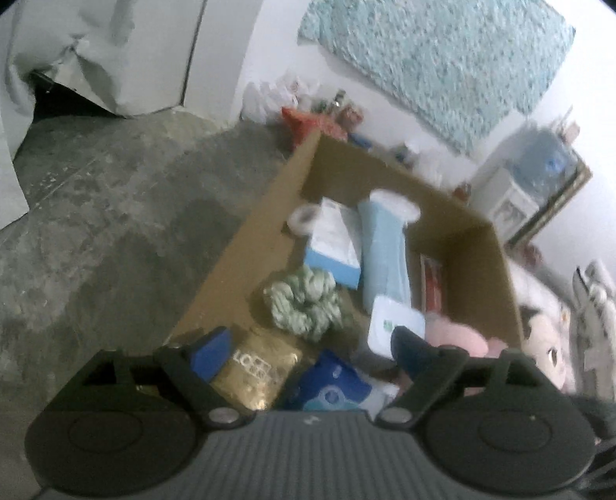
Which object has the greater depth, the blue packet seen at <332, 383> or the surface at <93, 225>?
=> the surface at <93, 225>
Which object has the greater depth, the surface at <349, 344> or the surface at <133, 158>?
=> the surface at <133, 158>
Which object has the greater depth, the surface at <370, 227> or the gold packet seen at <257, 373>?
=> the surface at <370, 227>
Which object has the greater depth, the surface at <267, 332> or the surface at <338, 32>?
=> the surface at <338, 32>
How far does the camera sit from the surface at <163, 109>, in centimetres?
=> approx. 117.1 cm
